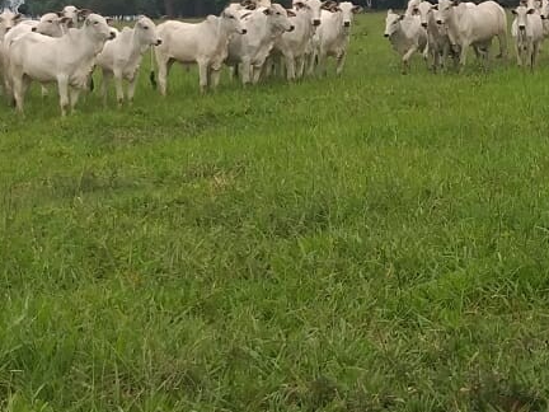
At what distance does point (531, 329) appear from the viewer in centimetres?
446

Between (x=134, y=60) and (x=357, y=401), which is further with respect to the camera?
(x=134, y=60)

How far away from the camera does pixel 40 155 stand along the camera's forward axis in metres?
9.87

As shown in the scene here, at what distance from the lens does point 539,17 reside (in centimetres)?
1645

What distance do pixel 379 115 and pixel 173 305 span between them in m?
6.39

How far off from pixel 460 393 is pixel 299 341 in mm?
849

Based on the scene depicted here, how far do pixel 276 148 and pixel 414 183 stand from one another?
231cm

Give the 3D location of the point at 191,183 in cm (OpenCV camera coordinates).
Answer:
(-62, -19, 783)

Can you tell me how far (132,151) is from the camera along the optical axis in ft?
31.7

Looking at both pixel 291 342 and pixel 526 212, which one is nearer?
pixel 291 342

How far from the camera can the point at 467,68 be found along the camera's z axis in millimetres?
16697

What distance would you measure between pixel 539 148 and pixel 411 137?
1526 mm

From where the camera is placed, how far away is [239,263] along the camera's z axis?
566cm

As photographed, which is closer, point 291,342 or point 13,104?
point 291,342

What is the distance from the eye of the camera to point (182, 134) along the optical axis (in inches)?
430

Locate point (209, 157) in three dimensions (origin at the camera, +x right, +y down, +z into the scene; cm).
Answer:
(-55, -45, 892)

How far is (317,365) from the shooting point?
4171 mm

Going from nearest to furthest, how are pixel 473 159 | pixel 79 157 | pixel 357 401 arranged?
1. pixel 357 401
2. pixel 473 159
3. pixel 79 157

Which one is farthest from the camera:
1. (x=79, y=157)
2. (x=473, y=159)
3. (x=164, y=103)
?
(x=164, y=103)

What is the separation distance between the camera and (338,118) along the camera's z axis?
11.0 m

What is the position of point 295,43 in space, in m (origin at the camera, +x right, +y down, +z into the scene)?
(0.37, -2.65, 16.05)

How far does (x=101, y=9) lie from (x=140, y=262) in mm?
48102

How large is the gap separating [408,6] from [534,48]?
2.31m
